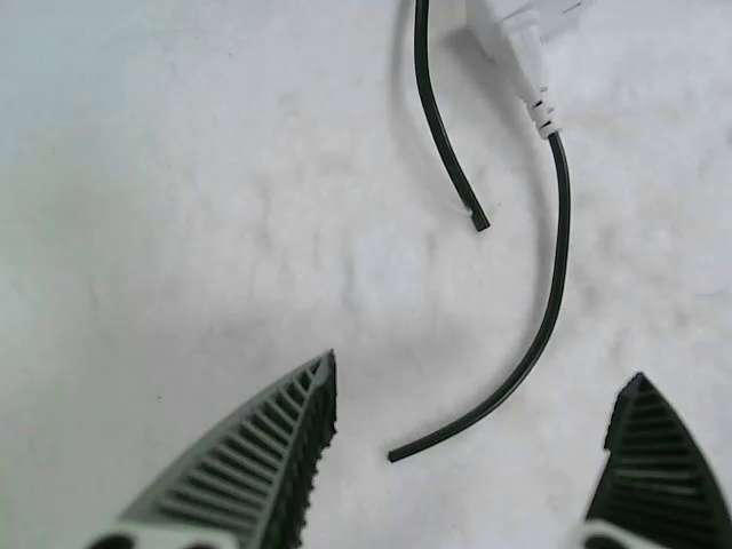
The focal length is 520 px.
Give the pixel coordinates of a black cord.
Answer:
(557, 286)

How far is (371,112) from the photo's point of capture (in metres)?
0.19

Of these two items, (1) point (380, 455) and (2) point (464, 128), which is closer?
(1) point (380, 455)

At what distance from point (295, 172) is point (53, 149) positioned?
0.10 m

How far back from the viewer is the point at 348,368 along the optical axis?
0.552 ft

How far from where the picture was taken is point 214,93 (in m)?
0.20

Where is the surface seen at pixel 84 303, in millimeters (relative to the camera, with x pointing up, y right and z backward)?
(-10, -99, -182)

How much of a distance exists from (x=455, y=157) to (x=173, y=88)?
0.369 ft

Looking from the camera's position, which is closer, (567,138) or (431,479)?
(431,479)

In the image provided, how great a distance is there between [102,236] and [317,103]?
9.2 cm

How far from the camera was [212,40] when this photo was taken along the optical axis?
206 mm

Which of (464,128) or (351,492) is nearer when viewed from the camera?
(351,492)

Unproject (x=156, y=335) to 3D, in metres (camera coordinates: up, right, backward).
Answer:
(-0.020, -0.071, -0.177)

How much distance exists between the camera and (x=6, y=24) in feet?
0.71

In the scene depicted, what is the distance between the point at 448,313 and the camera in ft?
0.56

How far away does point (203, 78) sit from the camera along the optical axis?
0.20 m

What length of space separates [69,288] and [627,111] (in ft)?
0.68

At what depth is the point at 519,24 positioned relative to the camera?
165mm
